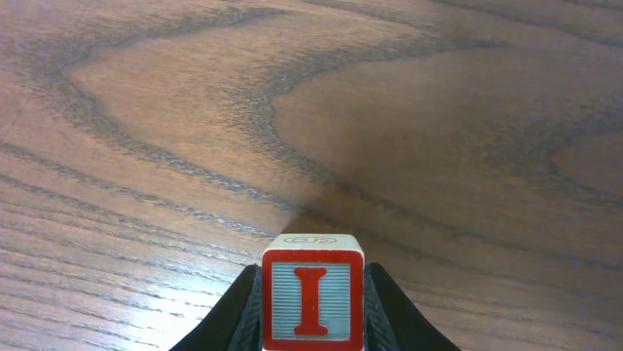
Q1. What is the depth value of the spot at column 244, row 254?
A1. About 123 mm

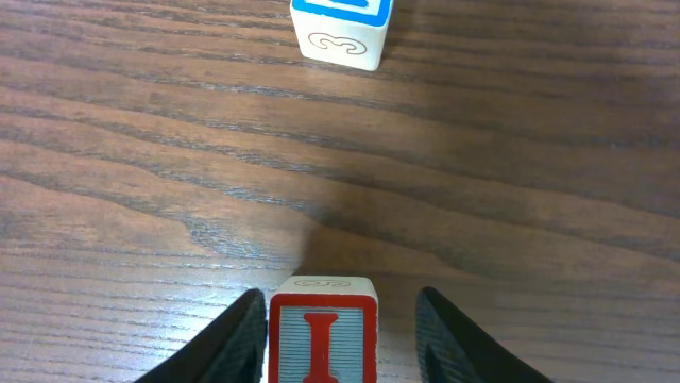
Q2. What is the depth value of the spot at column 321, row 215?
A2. About 126 mm

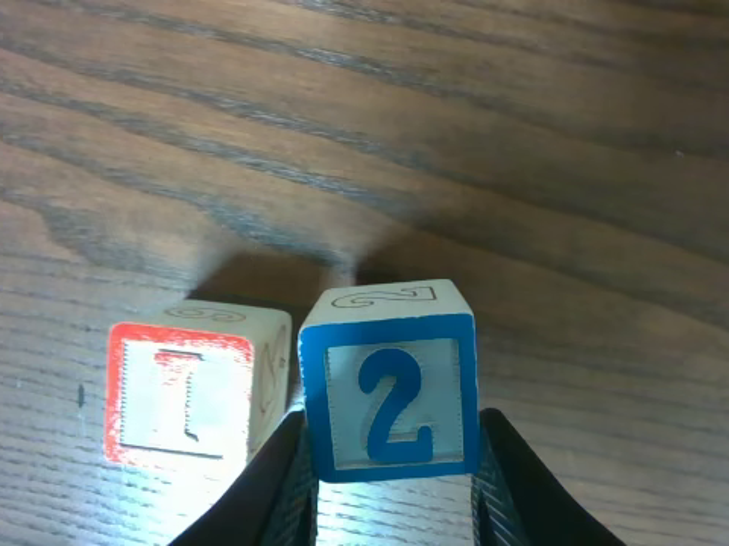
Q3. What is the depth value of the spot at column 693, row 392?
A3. About 117 mm

